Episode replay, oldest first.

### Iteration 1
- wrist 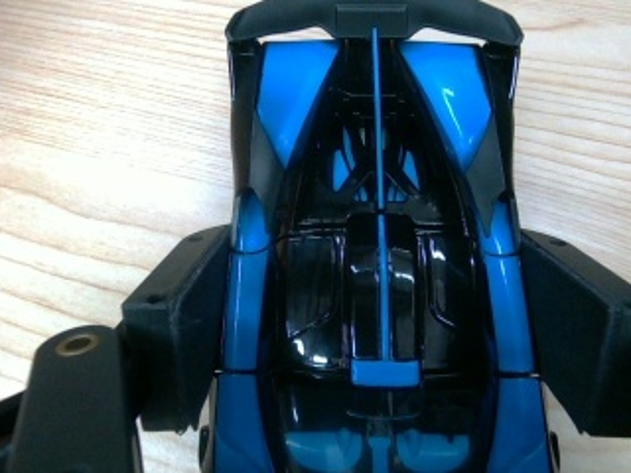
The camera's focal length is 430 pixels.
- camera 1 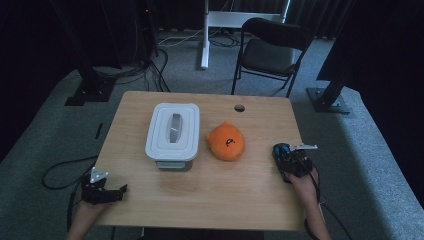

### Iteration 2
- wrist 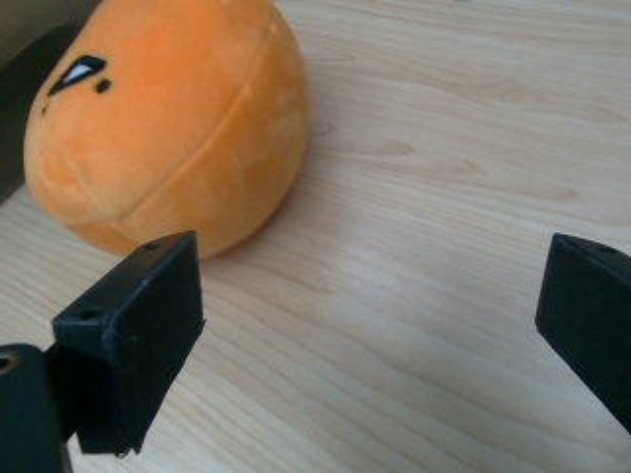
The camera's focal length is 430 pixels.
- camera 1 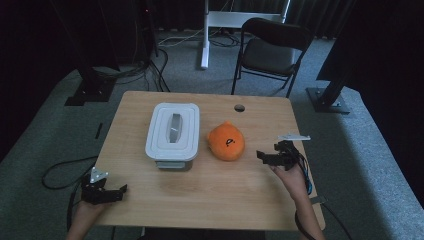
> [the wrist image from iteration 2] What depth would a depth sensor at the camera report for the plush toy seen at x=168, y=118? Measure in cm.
15.0 cm
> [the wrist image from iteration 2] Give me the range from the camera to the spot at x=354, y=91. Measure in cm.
26.9 cm
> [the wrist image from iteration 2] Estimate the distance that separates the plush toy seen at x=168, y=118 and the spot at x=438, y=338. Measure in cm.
13.7 cm
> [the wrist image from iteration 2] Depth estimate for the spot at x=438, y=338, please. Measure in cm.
18.1 cm
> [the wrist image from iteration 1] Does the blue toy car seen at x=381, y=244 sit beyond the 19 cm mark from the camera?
No
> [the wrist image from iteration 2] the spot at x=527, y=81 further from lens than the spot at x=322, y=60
No
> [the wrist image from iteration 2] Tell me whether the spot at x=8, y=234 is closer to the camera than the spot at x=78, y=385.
No
